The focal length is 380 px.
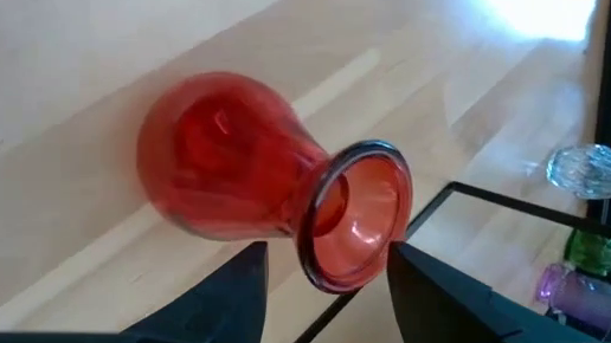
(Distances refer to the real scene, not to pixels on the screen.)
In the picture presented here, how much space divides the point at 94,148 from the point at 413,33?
0.204 m

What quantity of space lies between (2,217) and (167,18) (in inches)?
3.92

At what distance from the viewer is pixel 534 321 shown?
0.063 m

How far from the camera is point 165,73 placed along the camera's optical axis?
16.2cm

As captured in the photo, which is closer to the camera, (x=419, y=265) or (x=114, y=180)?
(x=419, y=265)

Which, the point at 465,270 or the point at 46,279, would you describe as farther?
the point at 465,270

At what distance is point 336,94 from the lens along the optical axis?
226 millimetres

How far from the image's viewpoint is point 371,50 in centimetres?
23.5

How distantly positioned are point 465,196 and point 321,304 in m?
0.180

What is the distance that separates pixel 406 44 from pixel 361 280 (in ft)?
0.625

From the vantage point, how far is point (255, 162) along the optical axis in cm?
12.7

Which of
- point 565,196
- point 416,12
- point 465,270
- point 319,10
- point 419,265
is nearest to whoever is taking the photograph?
point 419,265

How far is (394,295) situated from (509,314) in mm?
37

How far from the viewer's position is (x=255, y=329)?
0.083m

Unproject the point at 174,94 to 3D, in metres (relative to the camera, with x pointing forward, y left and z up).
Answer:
(0.160, 0.055, 0.032)

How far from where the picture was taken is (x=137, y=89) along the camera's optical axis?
15.6 centimetres

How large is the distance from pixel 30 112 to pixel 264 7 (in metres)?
0.110

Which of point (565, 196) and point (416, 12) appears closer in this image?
point (416, 12)

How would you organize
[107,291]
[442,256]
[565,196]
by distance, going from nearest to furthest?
[107,291]
[442,256]
[565,196]

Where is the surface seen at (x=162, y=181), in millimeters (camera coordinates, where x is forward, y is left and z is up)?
(155, 59, -4)

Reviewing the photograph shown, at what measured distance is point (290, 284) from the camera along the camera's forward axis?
0.782 feet

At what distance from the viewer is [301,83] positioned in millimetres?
208

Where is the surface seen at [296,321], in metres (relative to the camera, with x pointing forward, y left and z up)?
(0.251, 0.006, -0.100)
